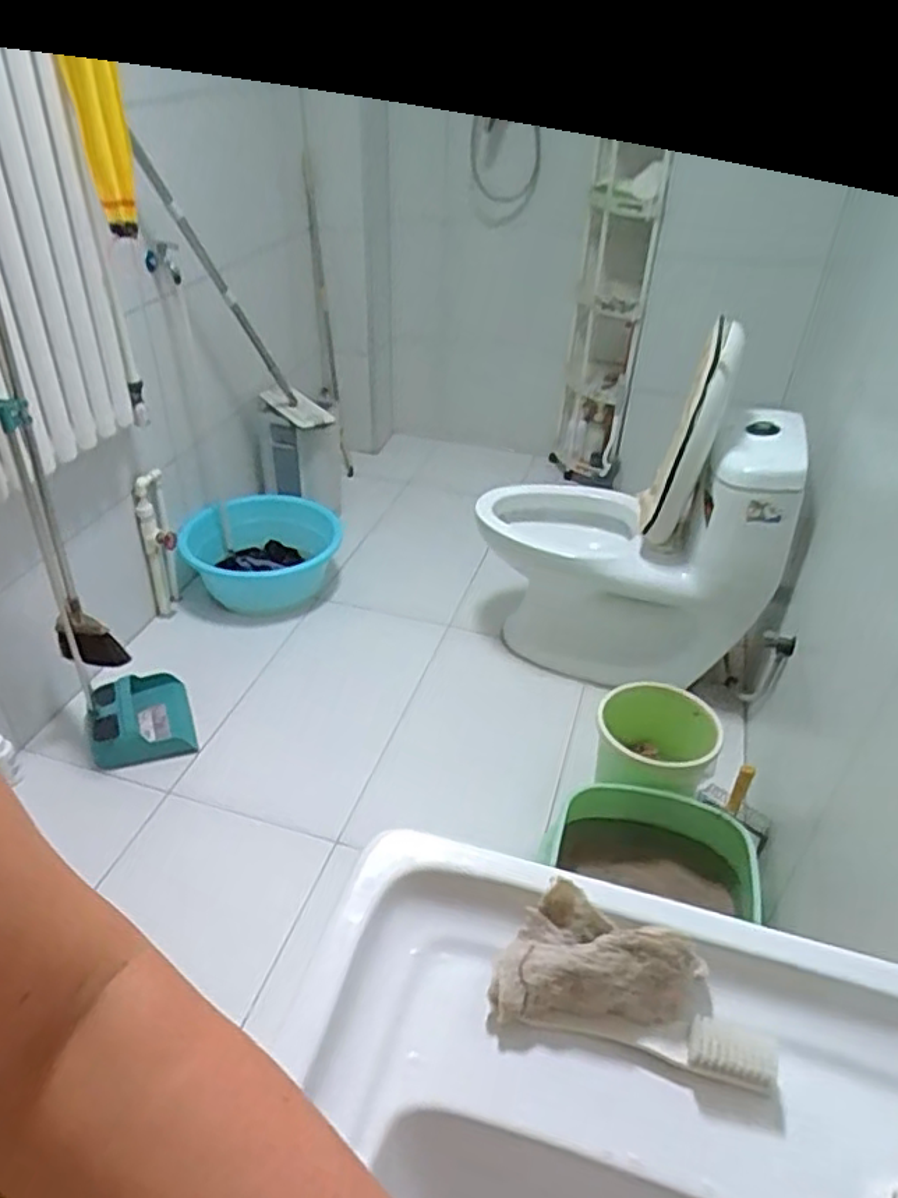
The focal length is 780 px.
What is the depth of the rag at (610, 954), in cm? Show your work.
Opposite edges: (493, 970), (705, 970)
True size across the line of sight ≈ 13.3 cm
Size in the image = 705 − 493 = 212 px
Depth = focal length × true size ÷ size in the image = 780 × 13.3 ÷ 212 = 48.9 cm
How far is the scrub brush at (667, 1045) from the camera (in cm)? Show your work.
Opposite edges: (526, 1021), (771, 1093)
True size across the line of sight ≈ 15.0 cm
Size in the image = √((771 − 526)² + (1093 − 1021)²) = 255 px
Depth = focal length × true size ÷ size in the image = 780 × 15.0 ÷ 255 = 45.9 cm
